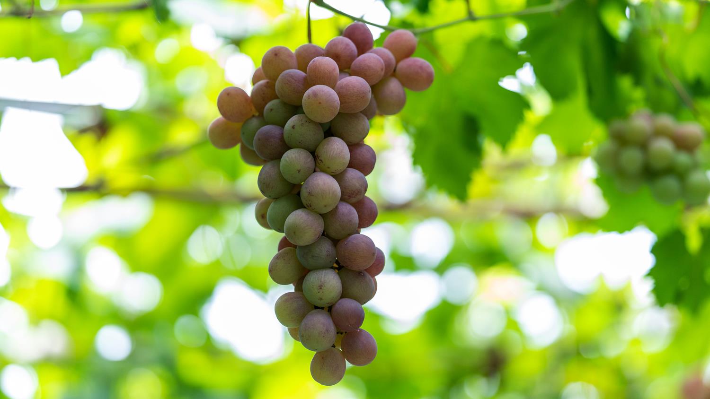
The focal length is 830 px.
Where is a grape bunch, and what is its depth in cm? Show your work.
Location: (322, 178)
Endpoints: (319, 382), (333, 39)
Span in pixels = sqrt((333 - 319)**2 + (382 - 39)**2) = 343 px
Physical span ~ 20.0 cm
Depth = focal length * physical span / span in pixels = 830 * 20.0 / 343 = 48.4 cm
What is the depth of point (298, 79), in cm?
49.7
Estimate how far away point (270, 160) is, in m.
0.499
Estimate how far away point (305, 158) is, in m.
0.474
